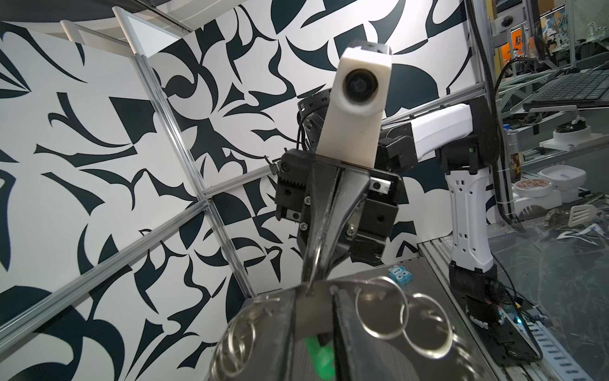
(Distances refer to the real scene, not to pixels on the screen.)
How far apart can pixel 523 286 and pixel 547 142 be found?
3.058ft

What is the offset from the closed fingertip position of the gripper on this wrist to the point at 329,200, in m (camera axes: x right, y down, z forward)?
(0.011, -0.041, 0.036)

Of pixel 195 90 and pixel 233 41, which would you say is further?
pixel 195 90

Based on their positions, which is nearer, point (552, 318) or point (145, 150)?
point (552, 318)

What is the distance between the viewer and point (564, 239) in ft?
1.93

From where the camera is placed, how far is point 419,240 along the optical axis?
2.609 feet

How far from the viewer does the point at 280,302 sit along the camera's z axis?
0.08 metres

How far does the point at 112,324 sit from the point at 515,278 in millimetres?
981

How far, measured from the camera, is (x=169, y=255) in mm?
656

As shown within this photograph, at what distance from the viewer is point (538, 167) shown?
0.96 meters

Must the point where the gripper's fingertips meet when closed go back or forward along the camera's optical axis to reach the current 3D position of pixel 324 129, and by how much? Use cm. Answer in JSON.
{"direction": "forward", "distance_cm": 7.6}

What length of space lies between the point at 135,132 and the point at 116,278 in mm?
397

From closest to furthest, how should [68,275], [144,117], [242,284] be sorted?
[68,275] < [144,117] < [242,284]

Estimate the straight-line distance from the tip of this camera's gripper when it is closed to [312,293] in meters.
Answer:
0.005

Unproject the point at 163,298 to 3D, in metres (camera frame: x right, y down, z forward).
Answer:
(-0.424, 0.309, 0.606)

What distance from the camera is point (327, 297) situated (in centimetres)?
9.5

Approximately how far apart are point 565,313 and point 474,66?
24.23 inches

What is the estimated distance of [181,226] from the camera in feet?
2.39

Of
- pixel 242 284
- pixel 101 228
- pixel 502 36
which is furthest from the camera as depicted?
pixel 242 284

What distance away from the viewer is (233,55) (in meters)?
0.71

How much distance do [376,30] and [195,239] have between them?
2.900ft

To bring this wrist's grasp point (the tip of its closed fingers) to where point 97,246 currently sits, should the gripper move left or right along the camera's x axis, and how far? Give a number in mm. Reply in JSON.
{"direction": "left", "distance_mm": 499}

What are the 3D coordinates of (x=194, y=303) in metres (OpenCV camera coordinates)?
(-0.385, 0.369, 0.696)

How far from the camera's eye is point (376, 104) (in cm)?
13.3

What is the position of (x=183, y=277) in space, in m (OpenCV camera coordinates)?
(-0.413, 0.287, 0.682)

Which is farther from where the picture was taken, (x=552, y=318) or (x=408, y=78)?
(x=408, y=78)

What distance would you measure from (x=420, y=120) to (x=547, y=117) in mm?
651
